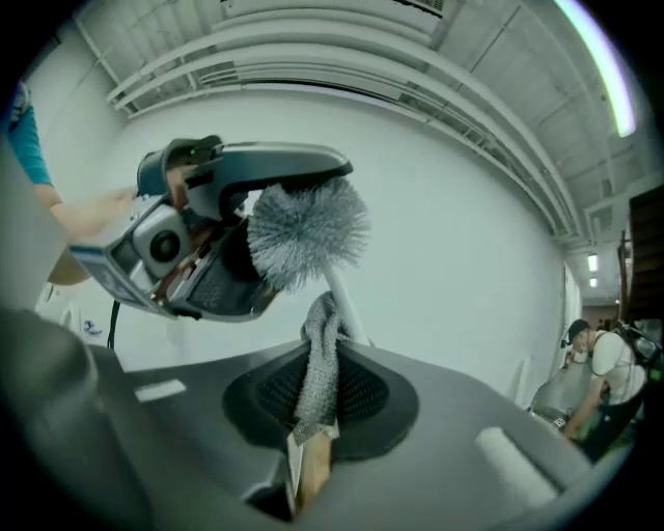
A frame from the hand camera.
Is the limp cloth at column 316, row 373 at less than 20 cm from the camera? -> yep
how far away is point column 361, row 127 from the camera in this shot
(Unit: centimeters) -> about 79.5 cm
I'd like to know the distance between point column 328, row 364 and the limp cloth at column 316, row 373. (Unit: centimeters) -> about 0.7 cm
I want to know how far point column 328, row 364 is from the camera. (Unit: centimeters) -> about 7.0 cm
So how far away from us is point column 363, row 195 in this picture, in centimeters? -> about 72.1 cm
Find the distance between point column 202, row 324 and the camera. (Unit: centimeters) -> about 53.9 cm
